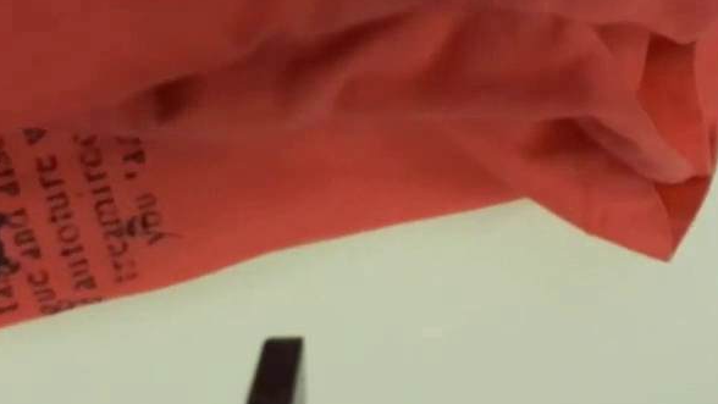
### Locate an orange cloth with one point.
(x=72, y=0)

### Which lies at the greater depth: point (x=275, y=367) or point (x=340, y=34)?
Point (x=340, y=34)

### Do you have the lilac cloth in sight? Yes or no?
No

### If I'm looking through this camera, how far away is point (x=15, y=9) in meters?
0.157 m

